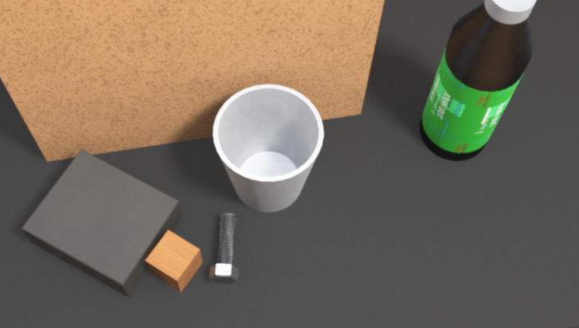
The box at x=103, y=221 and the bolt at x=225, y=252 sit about 3.7 in from each other.
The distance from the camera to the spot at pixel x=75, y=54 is 20.6 in.
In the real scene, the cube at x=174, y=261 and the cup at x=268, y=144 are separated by 4.9 in, point to point.
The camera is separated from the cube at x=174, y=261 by 22.7 in.
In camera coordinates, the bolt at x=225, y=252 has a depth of 23.5 in.
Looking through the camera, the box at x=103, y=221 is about 23.1 in away.
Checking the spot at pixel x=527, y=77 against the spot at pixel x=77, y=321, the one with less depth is the spot at pixel x=77, y=321.
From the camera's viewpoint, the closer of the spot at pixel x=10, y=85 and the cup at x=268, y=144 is the spot at pixel x=10, y=85.
